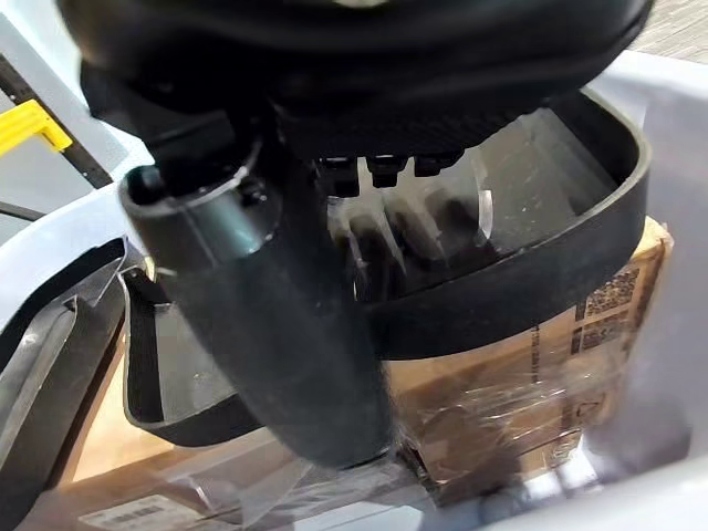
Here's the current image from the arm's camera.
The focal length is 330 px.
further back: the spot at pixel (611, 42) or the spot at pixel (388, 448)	The spot at pixel (388, 448)
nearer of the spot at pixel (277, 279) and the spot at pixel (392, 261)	The spot at pixel (277, 279)
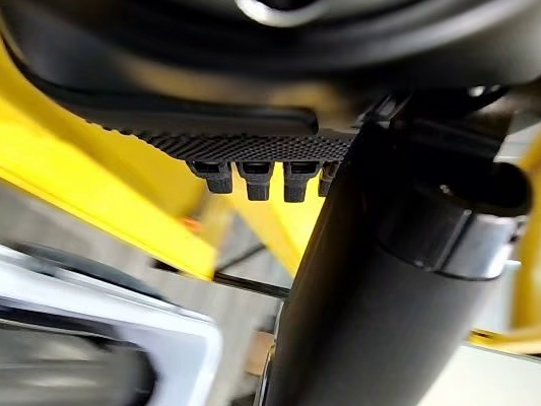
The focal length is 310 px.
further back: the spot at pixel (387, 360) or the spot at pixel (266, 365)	The spot at pixel (266, 365)
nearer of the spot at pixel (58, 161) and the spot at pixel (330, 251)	The spot at pixel (330, 251)
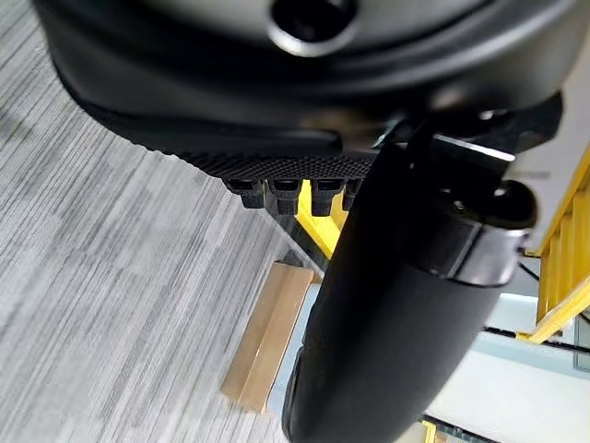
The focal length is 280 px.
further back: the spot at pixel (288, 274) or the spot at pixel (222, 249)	The spot at pixel (288, 274)
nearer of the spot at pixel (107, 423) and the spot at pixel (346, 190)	The spot at pixel (346, 190)
